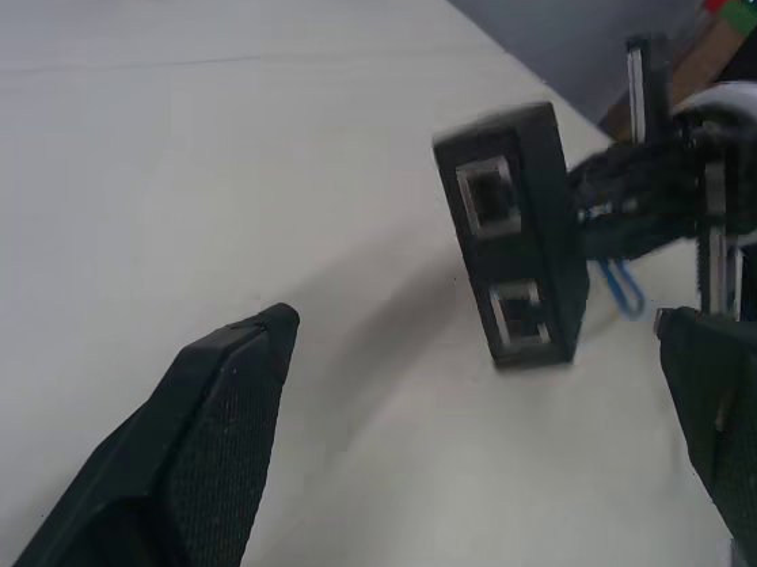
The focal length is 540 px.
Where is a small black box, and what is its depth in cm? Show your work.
Location: (502, 163)
Opposite edges: (490, 118), (555, 362)
Span in the image = √((555 − 490)² + (362 − 118)²) = 253 px
True span ≈ 5.9 cm
Depth = focal length × true span / span in the image = 540 × 5.9 / 253 = 12.6 cm
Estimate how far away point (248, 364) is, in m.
0.079
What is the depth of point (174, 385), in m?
0.068
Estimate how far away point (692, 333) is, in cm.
8.8
